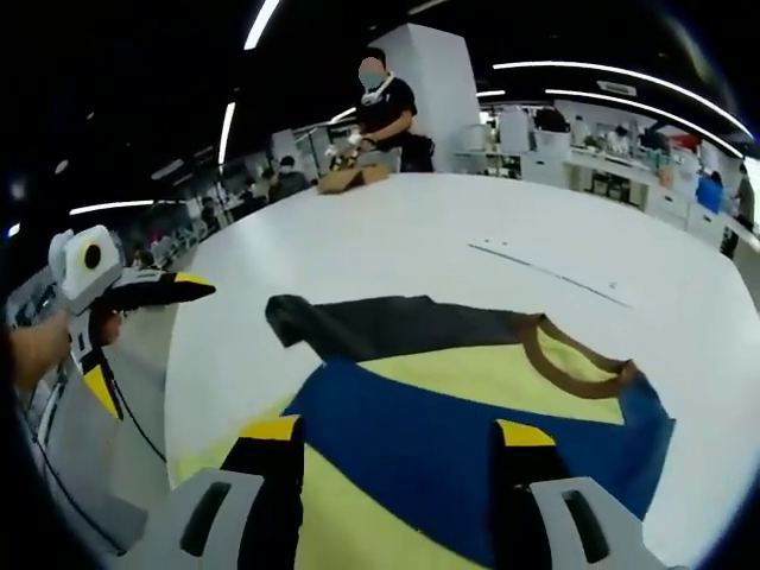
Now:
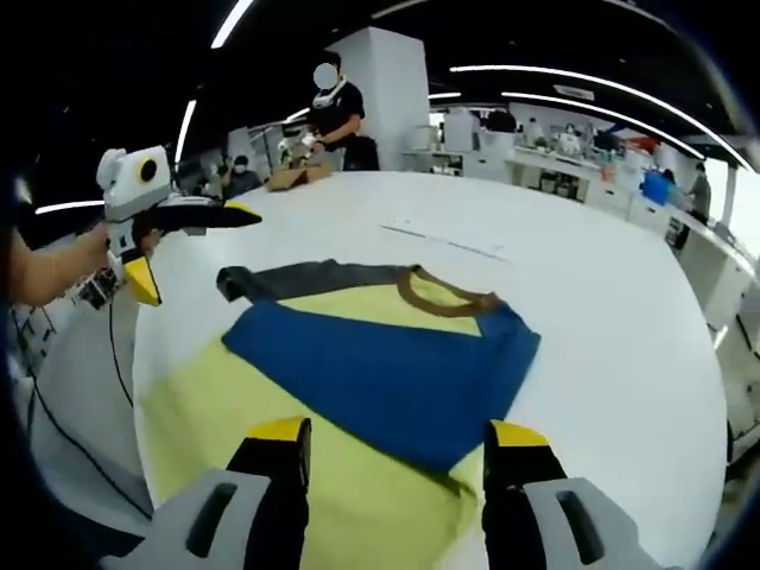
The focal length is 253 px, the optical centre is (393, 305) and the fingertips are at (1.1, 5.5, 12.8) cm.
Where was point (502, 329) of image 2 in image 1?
[645, 415]
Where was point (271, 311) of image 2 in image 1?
[352, 379]
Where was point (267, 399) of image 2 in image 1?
[358, 509]
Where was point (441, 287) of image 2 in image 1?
[576, 352]
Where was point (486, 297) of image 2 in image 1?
[626, 367]
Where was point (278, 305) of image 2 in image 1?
[361, 369]
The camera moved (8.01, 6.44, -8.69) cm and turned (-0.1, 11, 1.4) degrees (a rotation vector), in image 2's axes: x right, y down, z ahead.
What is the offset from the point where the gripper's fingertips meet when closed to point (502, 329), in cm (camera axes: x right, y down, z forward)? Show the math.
Match in image 1: (645, 415)
Lens distortion: too large to triangulate
Estimated depth ≈ 24.9 cm
Right of the camera ≈ 11.6 cm
Down from the camera ≈ 2.6 cm
Offset = (right, down, depth) - fingertips = (11.6, 2.6, 24.9) - (1.1, 5.5, 12.8) = (10.5, -2.9, 12.1) cm
Between the fingers? no
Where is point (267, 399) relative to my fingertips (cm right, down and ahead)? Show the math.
Match in image 1: (358, 509)
Lens distortion: too large to triangulate
Estimated depth ≈ 21.0 cm
Right of the camera ≈ -12.1 cm
Down from the camera ≈ 9.1 cm
Offset = (right, down, depth) - fingertips = (-12.1, 9.1, 21.0) - (1.1, 5.5, 12.8) = (-13.2, 3.6, 8.2) cm
Between the fingers? no
